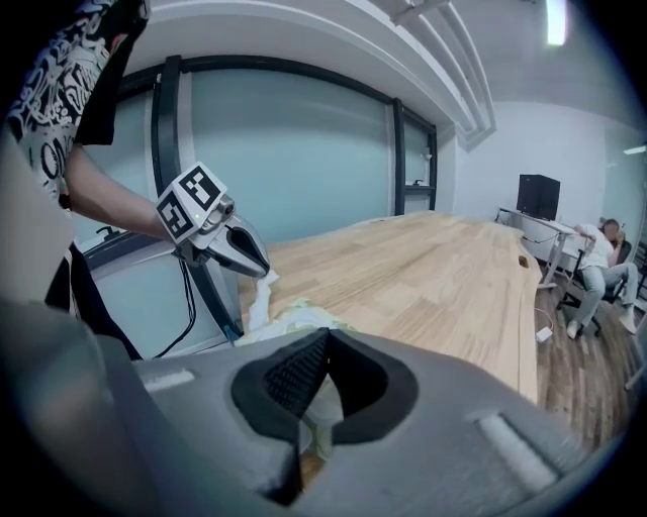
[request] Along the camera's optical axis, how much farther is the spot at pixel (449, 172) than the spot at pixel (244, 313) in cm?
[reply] 129.5 cm
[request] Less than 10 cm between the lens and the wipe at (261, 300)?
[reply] no
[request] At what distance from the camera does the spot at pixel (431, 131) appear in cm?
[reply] 145.0 cm
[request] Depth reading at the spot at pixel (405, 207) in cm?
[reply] 163.0 cm
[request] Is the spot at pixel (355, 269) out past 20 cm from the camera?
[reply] yes
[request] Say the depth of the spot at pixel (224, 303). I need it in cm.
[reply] 84.7 cm
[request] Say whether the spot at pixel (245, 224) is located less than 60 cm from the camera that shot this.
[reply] yes
